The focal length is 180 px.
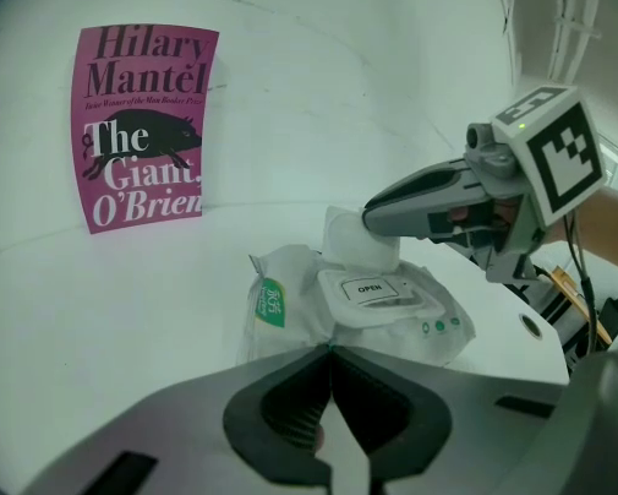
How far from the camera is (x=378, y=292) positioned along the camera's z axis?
135 mm

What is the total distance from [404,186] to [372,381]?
0.581 feet

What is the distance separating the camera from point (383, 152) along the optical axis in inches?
17.31

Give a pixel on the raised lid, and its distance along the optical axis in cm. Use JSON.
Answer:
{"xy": [349, 239], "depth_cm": 15.9}

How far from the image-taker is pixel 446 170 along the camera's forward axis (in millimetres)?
141

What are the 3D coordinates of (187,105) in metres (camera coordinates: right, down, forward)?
(-0.146, -0.165, 0.169)

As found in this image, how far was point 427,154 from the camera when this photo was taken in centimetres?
57.5

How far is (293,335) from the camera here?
0.119 metres

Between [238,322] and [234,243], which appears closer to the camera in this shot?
[238,322]

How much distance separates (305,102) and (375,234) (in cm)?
26.6

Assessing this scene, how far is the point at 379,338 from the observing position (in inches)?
4.54

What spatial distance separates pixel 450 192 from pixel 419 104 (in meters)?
0.518

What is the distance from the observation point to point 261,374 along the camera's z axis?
0.233ft

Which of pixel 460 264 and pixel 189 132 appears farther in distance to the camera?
pixel 460 264

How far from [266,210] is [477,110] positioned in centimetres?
123.4

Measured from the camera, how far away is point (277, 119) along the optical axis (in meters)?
0.263

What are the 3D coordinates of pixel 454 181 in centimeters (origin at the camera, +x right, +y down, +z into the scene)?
(11.4, -5.3, 11.6)

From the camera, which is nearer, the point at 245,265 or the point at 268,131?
the point at 245,265
